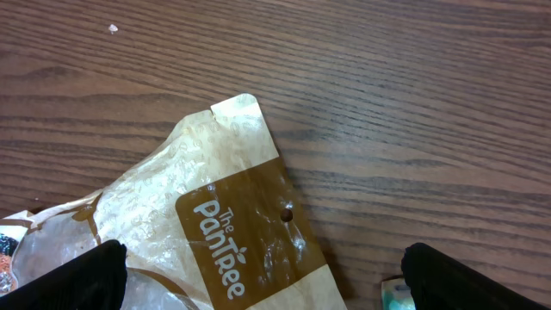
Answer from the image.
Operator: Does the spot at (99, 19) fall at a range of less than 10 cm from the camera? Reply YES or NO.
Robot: NO.
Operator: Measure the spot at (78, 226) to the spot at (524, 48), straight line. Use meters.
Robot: 0.280 m.
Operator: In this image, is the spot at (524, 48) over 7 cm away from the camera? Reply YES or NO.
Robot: YES.
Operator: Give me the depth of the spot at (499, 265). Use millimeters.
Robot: 166 mm.
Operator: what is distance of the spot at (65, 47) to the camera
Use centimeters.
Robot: 19.3 cm.
